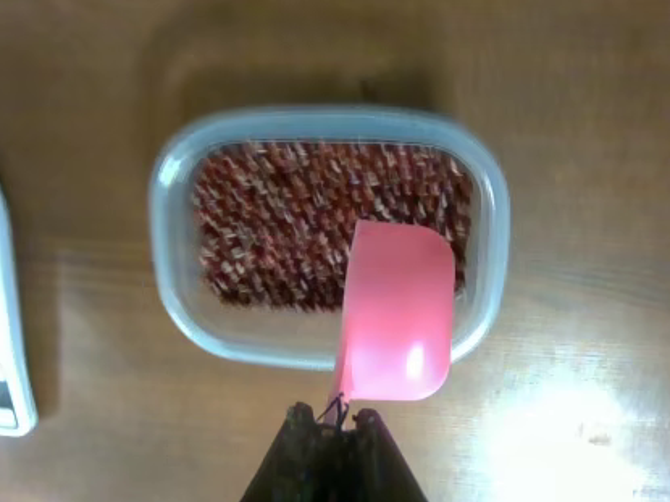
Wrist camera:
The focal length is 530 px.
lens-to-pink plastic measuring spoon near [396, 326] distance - 108 mm
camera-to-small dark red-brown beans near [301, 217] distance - 265 mm
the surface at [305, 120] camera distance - 225 mm
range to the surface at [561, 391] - 317 mm
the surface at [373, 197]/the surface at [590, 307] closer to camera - the surface at [373, 197]
